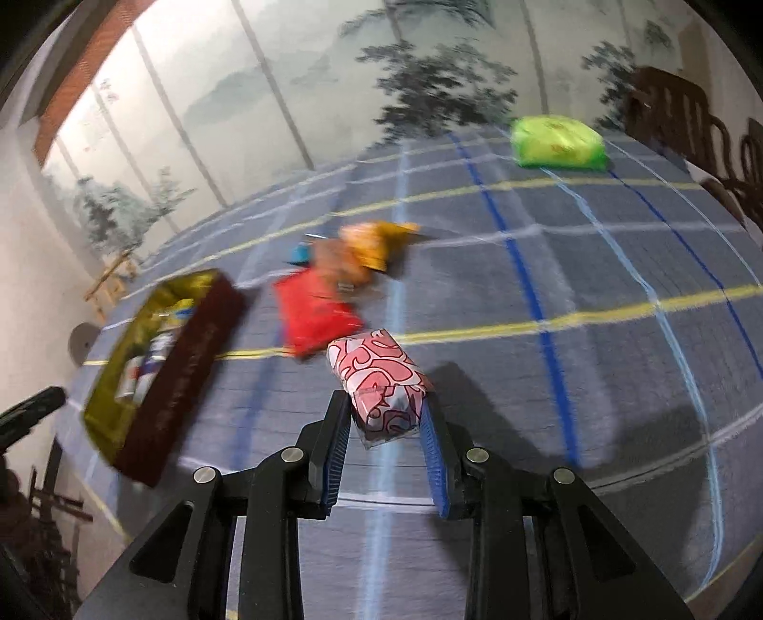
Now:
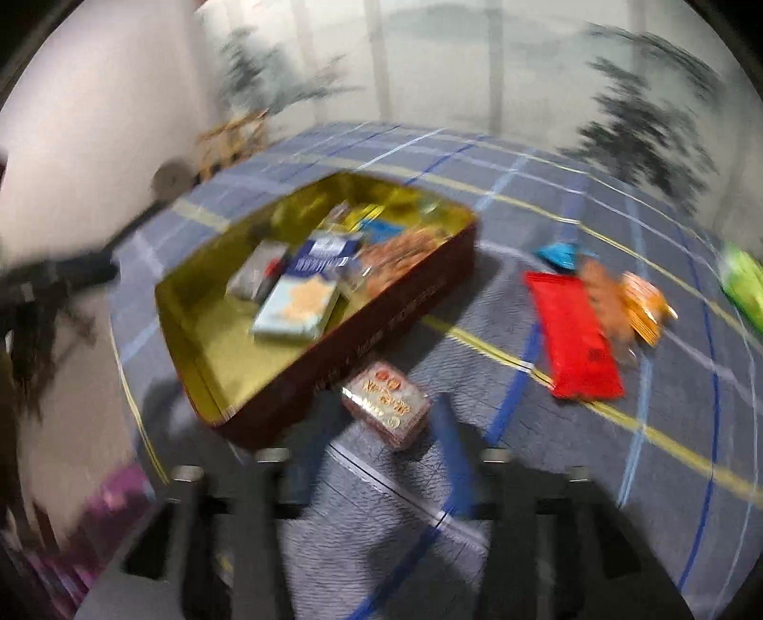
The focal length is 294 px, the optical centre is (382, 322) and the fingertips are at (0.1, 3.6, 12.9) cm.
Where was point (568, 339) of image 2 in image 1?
[298, 313]
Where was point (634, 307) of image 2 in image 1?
[356, 250]
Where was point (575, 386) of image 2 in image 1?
[308, 343]
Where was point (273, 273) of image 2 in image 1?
[137, 375]
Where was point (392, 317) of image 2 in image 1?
[184, 367]
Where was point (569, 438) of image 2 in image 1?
[311, 382]
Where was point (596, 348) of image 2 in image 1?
[322, 305]
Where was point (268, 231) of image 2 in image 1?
[136, 349]
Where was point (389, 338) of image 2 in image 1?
[197, 379]
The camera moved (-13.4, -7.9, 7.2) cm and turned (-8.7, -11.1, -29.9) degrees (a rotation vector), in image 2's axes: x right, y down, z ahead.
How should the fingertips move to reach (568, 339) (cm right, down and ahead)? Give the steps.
Match in image 1: (298, 313)
Lens distortion: too large to triangulate
Depth by eye: about 17.6 cm
Right of the camera: about 13.0 cm
Down from the camera: about 1.2 cm
From the fingertips = (right, down, depth) - fingertips = (13.0, 1.2, 17.6) - (0.1, 3.6, 12.9) = (12.9, -2.4, 4.7) cm
Is that point where the fingertips would close? no
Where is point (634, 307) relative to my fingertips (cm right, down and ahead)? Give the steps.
Match in image 1: (356, 250)
Lens distortion: too large to triangulate
Depth by eye: about 17.0 cm
Right of the camera: about 20.2 cm
Down from the camera: about -1.2 cm
From the fingertips = (right, down, depth) - fingertips = (20.2, -1.2, 17.0) - (0.1, 3.6, 12.9) = (20.1, -4.8, 4.1) cm
Is that point where the fingertips would close? no
